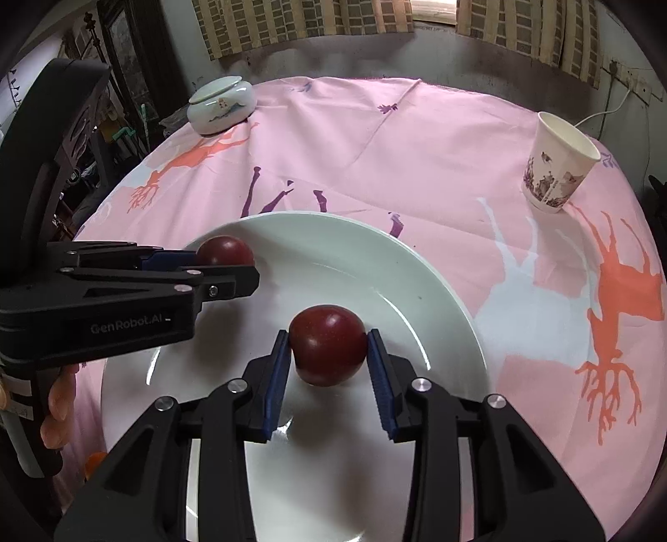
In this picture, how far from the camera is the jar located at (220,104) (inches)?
It's roughly 13.3 in from the lens.
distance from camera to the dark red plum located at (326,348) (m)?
0.110 m from the camera.
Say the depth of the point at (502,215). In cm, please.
It's about 18.5 cm away.
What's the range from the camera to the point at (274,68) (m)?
Close to 0.857 m.
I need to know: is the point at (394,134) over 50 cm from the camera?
no
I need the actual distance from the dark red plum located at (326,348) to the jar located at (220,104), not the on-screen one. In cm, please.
That's roughly 43.5 cm.
